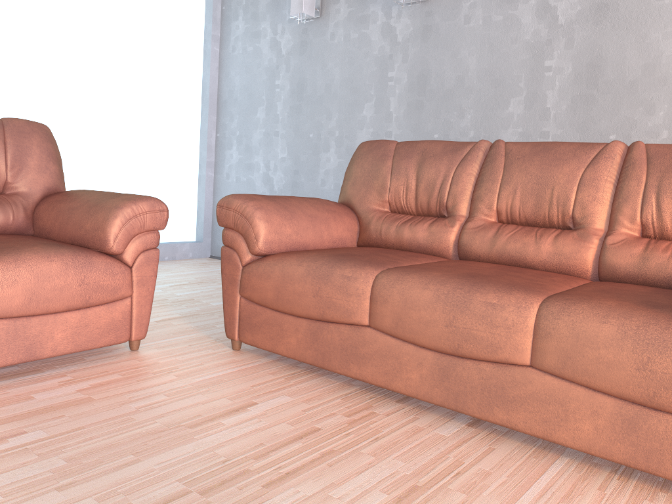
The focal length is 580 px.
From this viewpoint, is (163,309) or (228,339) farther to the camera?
(163,309)

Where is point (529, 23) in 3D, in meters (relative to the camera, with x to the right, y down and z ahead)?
(1.11, -1.31, 3.32)

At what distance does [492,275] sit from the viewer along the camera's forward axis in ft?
6.35

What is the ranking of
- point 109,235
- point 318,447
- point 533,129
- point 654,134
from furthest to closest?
point 533,129
point 654,134
point 109,235
point 318,447

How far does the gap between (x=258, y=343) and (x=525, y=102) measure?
2.13m

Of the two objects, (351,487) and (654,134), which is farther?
(654,134)

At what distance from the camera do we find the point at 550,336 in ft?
5.24

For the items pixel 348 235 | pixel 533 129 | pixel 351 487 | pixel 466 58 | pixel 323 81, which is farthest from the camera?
pixel 323 81

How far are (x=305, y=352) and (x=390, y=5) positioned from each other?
2.69 metres

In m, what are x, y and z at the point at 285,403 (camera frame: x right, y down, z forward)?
(-0.17, 0.50, 1.91)

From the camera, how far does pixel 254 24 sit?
467cm

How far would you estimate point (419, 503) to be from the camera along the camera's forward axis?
1358 mm

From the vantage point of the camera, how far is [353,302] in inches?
79.0

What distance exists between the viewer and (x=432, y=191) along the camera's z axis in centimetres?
260

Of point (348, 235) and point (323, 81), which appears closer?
point (348, 235)

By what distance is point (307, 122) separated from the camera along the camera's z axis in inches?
172

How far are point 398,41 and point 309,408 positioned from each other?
2.79 metres

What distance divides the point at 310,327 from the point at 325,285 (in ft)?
0.61

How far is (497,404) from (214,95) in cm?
400

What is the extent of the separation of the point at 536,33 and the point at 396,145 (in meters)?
1.19

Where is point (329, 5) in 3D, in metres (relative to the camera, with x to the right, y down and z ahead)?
(-0.04, -1.78, 4.19)

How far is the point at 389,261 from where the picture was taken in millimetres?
2157

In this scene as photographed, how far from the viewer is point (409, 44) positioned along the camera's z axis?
3.81 metres
